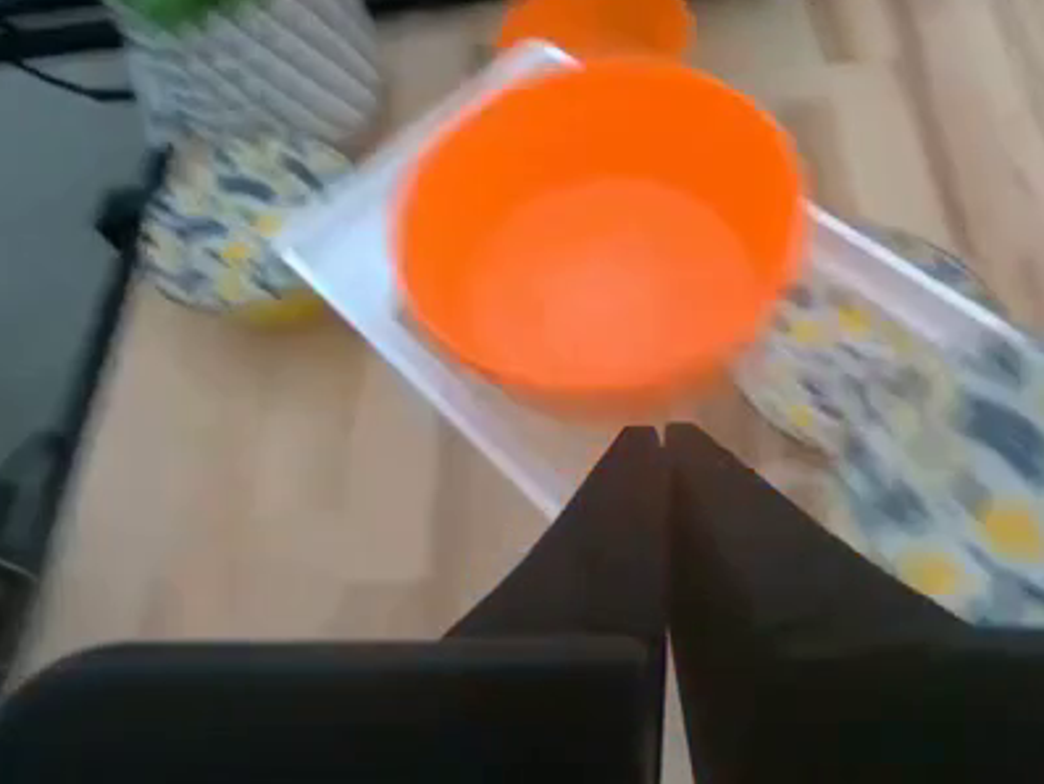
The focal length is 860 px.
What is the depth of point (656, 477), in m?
0.088
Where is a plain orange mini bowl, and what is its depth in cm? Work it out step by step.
Location: (600, 222)
Opposite edges: (447, 135), (761, 323)
Span in pixels = √((761 − 447)² + (323 − 135)²) = 366 px
Actual span ≈ 11.5 cm
Depth = focal length × actual span ÷ span in pixels = 860 × 11.5 ÷ 366 = 27.0 cm
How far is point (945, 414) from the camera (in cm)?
19.2
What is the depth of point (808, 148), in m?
0.504
